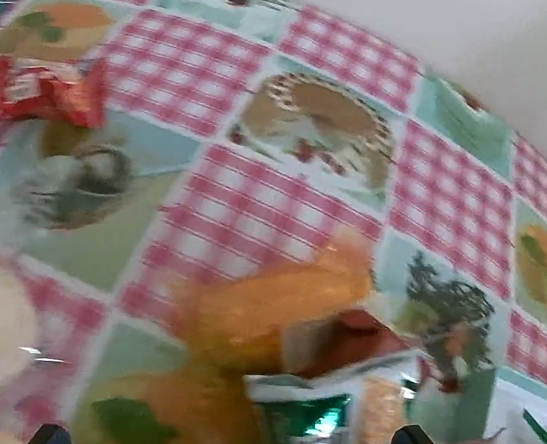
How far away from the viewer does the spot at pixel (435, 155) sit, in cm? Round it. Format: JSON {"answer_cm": 31}
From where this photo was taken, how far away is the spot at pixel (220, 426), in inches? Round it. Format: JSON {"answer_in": 6}
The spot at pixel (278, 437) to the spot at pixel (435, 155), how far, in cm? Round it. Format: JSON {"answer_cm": 27}
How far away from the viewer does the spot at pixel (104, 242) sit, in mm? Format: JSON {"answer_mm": 192}
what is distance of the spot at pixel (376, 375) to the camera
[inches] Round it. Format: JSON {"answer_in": 5}
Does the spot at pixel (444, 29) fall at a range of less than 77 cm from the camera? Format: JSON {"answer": true}
